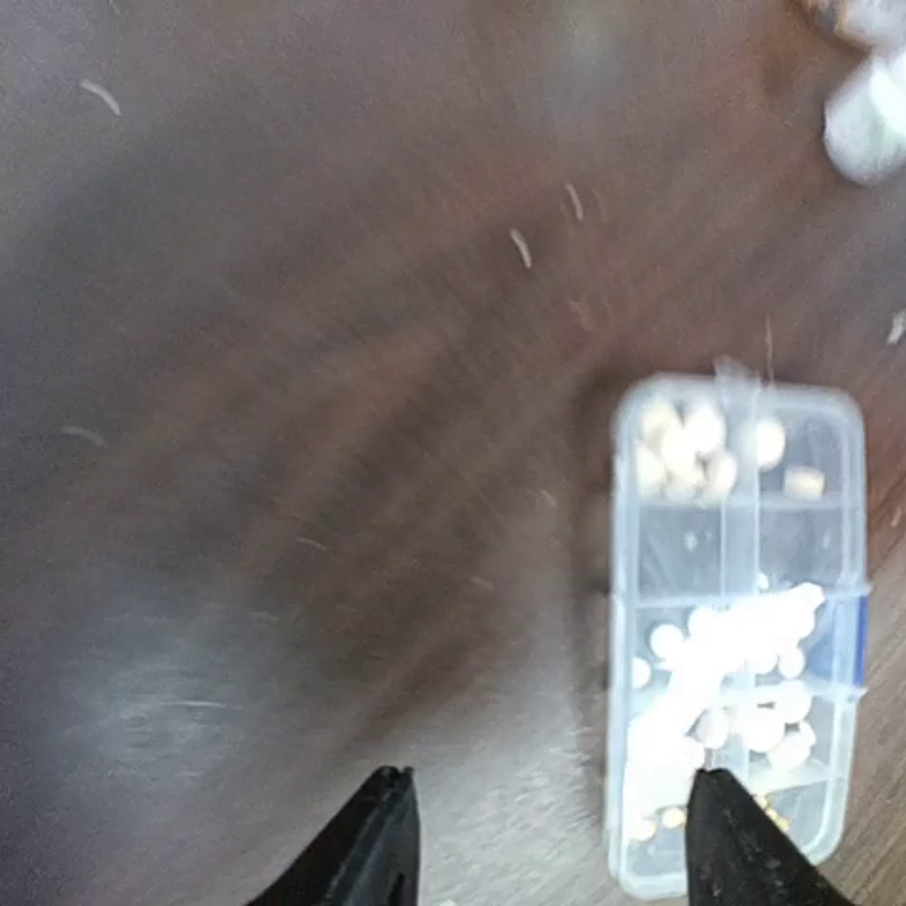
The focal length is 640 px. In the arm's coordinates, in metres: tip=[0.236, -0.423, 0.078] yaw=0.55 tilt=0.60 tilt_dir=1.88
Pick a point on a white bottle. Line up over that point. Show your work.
White bottle: pixel (889, 112)
Where the gripper would land: (512, 716)
Error right in the picture ≈ 0.110 m
Error up in the picture ≈ 0.176 m
Picture right, in the arm's axes = (cos(yaw), sin(yaw)) = (cos(0.55), sin(0.55)) = (0.853, 0.523)
Picture up, in the arm's axes = (-sin(yaw), cos(yaw)) = (-0.523, 0.853)
Move = error right × picture right + error up × picture up = 0.110 × (0.853, 0.523) + 0.176 × (-0.523, 0.853) = (0.002, 0.208) m
Goal = tip + move = (0.236, -0.423) + (0.002, 0.208) = (0.238, -0.215) m
Length of the move = √(0.002² + 0.208²) = 0.208 m
Lined up to begin with (within 0.02 m)? 0.208 ≥ 0.02, so no
